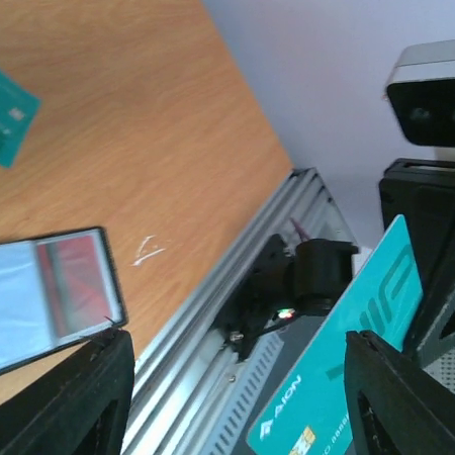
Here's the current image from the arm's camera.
> Which side should I shove the teal credit card at pixel (x=303, y=420) from, left or right, so it slides out of the frame across the more distant side edge?
[1] right [2] left
1
> If the gripper is at the image centre, which way, left or right, must it move in the image to get away from the teal credit card at pixel (x=303, y=420)?
[1] right [2] left
2
